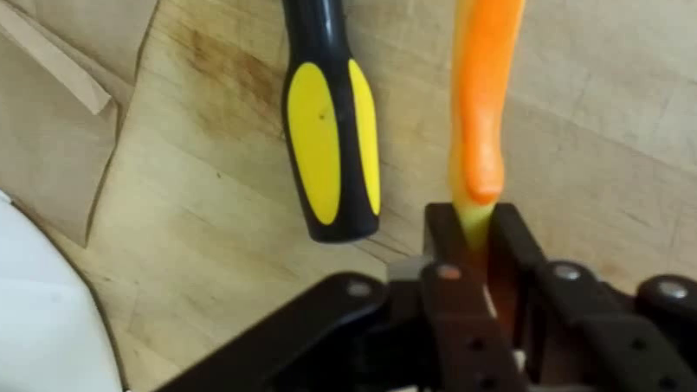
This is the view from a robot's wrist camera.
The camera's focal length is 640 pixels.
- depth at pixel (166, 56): 0.246 meters
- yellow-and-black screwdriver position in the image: (333, 126)
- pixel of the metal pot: no metal pot in view
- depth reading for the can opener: not visible
